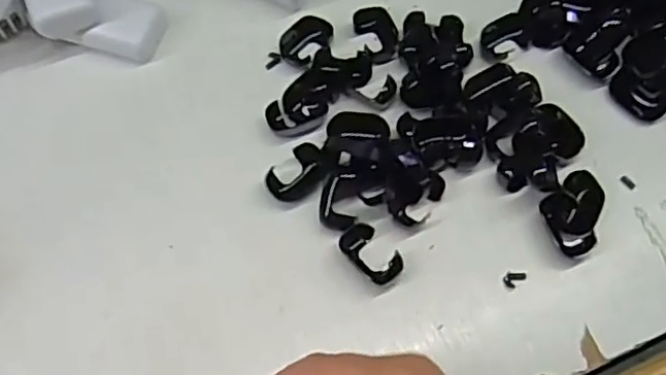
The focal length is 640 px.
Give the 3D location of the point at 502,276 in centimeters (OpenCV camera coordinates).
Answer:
(10.9, 5.7, 41.1)

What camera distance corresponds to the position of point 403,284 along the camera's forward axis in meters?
0.41

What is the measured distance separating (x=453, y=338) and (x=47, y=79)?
1.124 feet

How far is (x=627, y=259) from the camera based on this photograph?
1.364 feet

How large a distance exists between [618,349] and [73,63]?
16.70 inches

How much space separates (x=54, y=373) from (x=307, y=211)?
0.18m

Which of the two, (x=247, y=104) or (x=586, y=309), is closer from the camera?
(x=586, y=309)

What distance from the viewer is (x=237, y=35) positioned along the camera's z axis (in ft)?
1.62

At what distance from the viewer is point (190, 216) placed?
1.422ft

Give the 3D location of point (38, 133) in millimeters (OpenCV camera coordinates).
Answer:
(-210, -39, 464)

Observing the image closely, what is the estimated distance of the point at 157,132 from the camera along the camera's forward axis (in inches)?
18.14

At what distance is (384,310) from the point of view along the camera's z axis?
0.40m

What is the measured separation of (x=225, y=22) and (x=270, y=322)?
0.24 metres

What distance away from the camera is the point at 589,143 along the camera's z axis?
1.467ft

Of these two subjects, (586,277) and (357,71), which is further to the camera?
(357,71)

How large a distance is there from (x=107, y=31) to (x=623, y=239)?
38.6cm

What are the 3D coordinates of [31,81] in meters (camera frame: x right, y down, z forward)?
(-0.223, -0.078, 0.479)

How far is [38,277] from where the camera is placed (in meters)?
0.42

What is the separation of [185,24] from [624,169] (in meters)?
0.34

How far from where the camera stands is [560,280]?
1.346 ft
